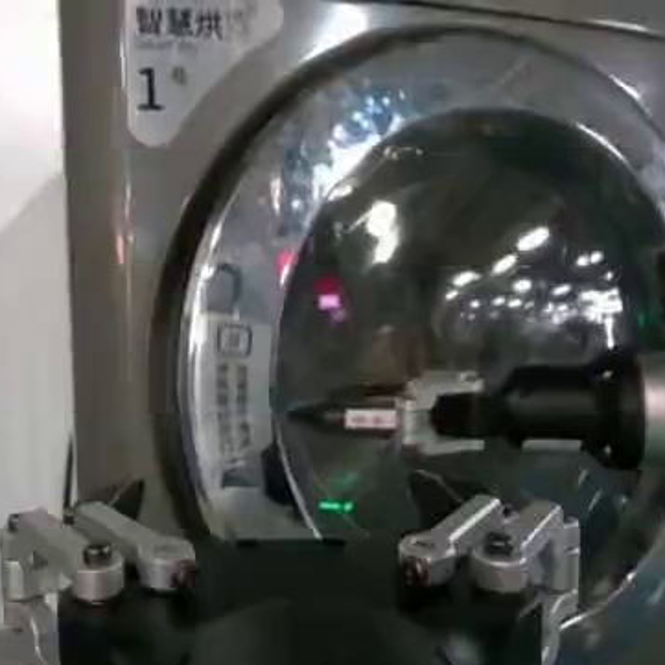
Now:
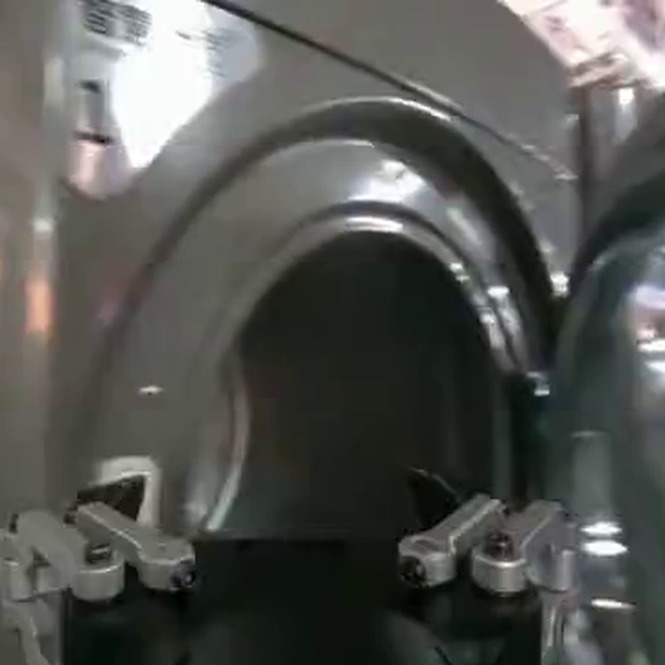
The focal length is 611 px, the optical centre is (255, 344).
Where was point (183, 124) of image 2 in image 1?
[218, 83]
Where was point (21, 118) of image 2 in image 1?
[103, 103]
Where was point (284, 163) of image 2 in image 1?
[316, 96]
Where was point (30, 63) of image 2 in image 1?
[106, 66]
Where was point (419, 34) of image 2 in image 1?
out of view
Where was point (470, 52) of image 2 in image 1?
out of view
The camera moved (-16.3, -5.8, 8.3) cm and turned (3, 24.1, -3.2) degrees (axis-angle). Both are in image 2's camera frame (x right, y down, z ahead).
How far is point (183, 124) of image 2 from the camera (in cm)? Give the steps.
Same point in image 1: (218, 83)
Lens distortion: small
With the camera's turn undone = (218, 83) rotated by (-3, -24.1, 3.2) degrees = (-43, 83)
Parallax in x = -43 − 183 = -226 px
Pixels from centre = -43 − 255 = -298 px
Depth = (focal length × move right − pixels from centre × move ahead) / parallax = (611 × (-16.3) − (-298) × 8.3) / (-226) = (-9959.3 − (-2473.4)) / (-226) = -7485.9 / (-226) = 33.1 cm
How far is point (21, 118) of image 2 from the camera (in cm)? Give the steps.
Same point in image 1: (103, 103)
Lens distortion: small
With the camera's turn undone = (103, 103) rotated by (-3, -24.1, 3.2) degrees = (-198, 73)
Parallax in x = -198 − 21 = -219 px
Pixels from centre = -198 − 255 = -453 px
Depth = (focal length × move right − pixels from centre × move ahead) / parallax = (611 × (-16.3) − (-453) × 8.3) / (-219) = (-9959.3 − (-3759.9)) / (-219) = -6199.4 / (-219) = 28.3 cm
